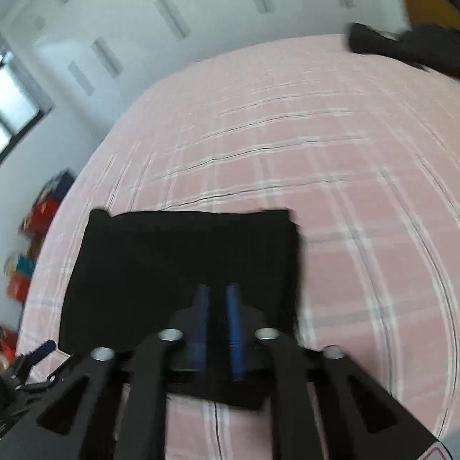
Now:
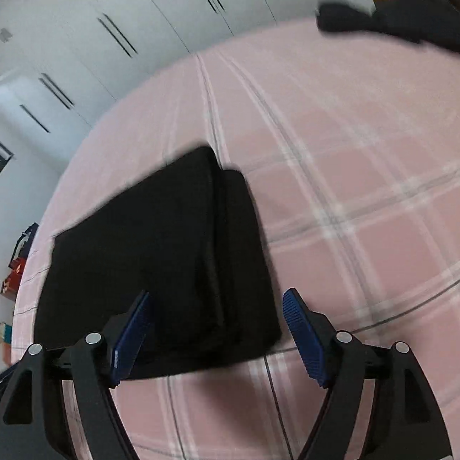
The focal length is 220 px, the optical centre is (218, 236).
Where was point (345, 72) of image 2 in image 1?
[342, 78]
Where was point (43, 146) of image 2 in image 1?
[83, 106]
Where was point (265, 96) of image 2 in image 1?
[285, 87]
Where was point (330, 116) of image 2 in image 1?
[317, 100]
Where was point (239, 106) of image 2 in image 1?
[268, 90]
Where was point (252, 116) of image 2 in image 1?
[274, 96]
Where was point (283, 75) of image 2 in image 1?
[300, 76]
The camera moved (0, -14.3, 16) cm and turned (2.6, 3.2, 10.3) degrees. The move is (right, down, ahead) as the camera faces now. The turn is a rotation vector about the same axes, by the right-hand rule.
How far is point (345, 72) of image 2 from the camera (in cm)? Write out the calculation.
Match in image 1: (342, 78)
Lens distortion: too large to triangulate
Depth ≈ 23.4 cm
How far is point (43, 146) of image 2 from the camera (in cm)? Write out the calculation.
Match in image 1: (83, 106)
Lens distortion: too large to triangulate
Depth ≈ 180.5 cm
